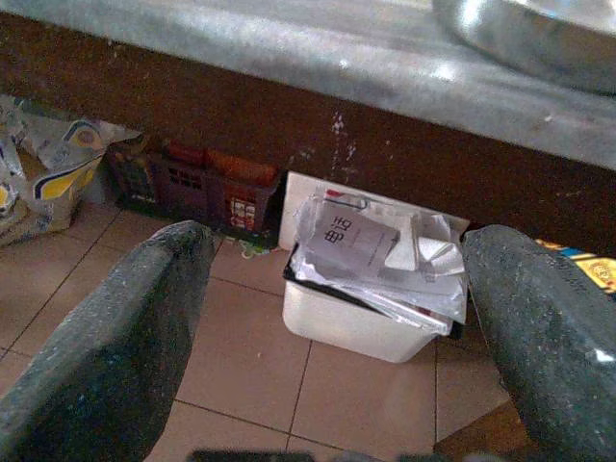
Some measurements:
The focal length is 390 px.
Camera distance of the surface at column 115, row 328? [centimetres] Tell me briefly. The surface at column 115, row 328 sits about 5.9 cm away.
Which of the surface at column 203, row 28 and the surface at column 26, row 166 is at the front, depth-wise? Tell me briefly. It looks like the surface at column 203, row 28 is nearer.
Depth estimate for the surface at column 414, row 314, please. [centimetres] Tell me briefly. Looks like 64.8 cm.
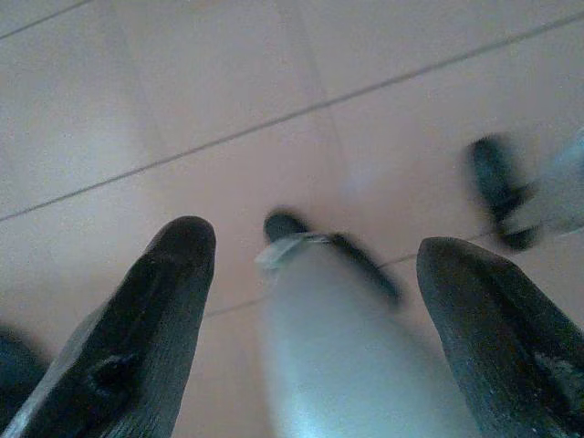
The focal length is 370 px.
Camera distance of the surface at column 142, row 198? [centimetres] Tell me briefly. The surface at column 142, row 198 sits about 69.6 cm away.
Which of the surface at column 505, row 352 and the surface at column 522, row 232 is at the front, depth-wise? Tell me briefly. It looks like the surface at column 505, row 352 is nearer.
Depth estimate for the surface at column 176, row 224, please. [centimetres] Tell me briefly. Looks like 10.2 cm.
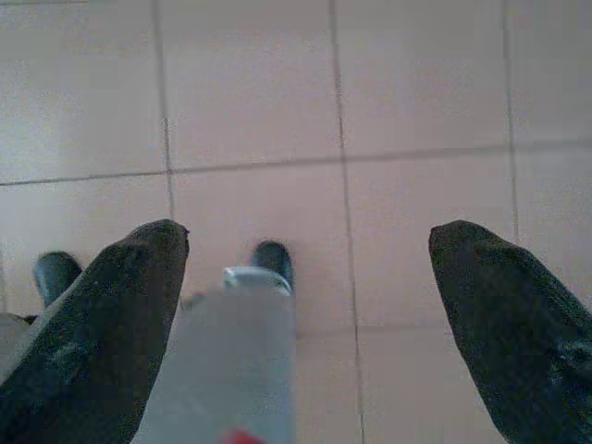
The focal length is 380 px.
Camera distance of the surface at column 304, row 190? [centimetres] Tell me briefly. The surface at column 304, row 190 sits about 64.5 cm away.
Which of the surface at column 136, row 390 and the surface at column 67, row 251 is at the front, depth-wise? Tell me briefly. It looks like the surface at column 136, row 390 is nearer.
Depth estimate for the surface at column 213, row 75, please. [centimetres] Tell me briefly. Looks like 64.0 cm.
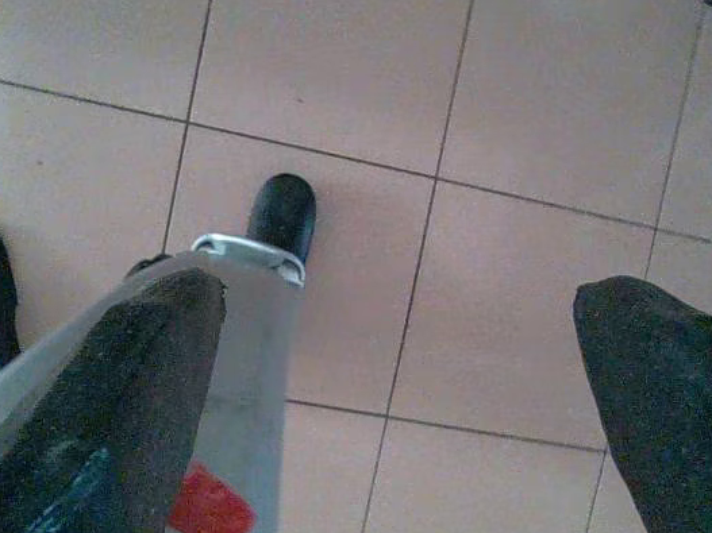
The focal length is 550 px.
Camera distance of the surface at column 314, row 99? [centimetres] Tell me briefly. The surface at column 314, row 99 sits about 60.8 cm away.
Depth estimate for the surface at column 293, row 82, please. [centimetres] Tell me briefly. Looks like 60.4 cm.
